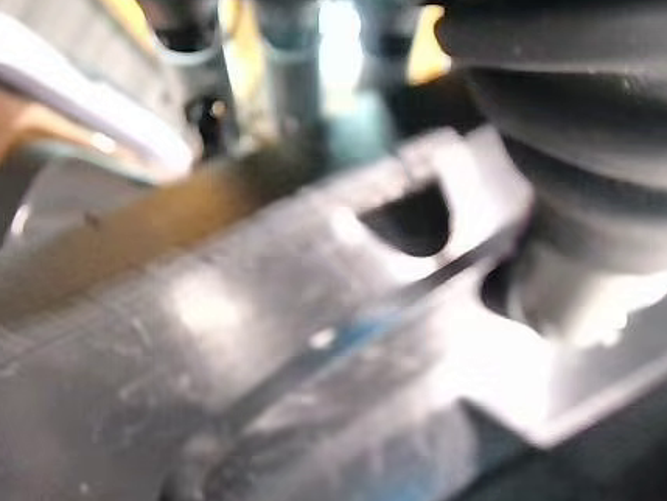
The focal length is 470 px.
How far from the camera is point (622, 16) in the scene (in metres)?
0.048

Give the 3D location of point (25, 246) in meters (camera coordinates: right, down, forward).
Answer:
(-0.068, -0.001, 0.102)

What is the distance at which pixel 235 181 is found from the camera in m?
0.107

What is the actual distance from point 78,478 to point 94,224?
0.064 meters

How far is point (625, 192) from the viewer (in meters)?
0.062

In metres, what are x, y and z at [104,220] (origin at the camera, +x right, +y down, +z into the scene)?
(-0.051, -0.007, 0.102)

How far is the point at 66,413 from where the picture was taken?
10.5cm

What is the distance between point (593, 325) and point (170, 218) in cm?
8.9

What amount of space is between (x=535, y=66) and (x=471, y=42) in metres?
0.011

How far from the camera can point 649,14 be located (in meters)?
0.047

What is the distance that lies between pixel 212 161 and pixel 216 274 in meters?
0.033

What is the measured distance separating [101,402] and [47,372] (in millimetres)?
15

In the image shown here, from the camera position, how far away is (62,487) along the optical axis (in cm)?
11.3

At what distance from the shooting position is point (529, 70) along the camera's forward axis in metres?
0.061

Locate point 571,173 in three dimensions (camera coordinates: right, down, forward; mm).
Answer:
(33, -11, 66)

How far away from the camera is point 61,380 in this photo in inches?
3.99

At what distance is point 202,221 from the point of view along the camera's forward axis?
99 mm

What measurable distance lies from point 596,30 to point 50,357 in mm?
107
